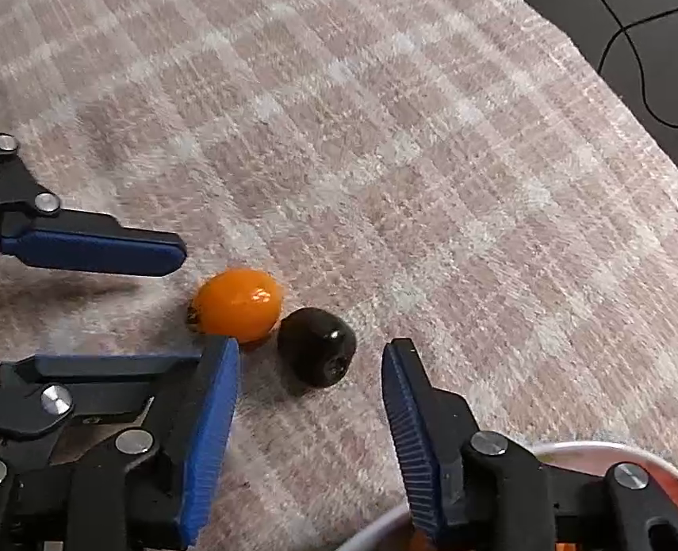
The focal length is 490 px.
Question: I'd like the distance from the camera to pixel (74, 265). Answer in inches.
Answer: 5.3

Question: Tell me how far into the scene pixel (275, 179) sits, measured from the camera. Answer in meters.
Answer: 0.187

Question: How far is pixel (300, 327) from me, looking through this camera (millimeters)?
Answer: 151

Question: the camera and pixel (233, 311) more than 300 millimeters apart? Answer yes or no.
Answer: No

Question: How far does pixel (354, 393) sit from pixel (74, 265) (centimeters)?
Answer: 10.0

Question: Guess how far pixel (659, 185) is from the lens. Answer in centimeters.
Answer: 20.7

